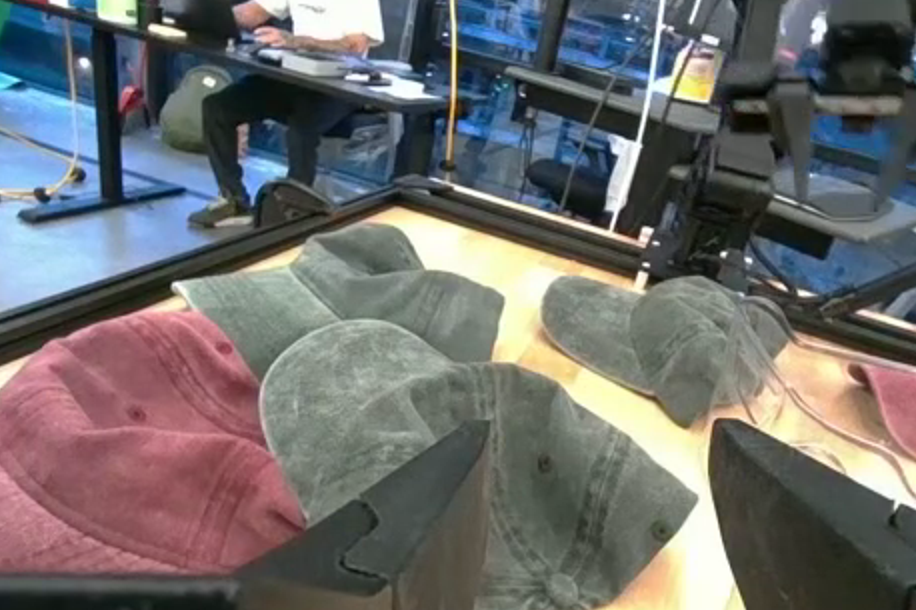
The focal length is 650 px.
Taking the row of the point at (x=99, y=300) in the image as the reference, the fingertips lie below it.
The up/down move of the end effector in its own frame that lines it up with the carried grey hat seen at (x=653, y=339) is 11 centimetres down.
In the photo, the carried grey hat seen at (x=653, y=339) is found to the right of the gripper.
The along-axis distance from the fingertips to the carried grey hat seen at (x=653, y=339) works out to 37 centimetres.
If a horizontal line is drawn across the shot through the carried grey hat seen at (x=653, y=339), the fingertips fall below it.
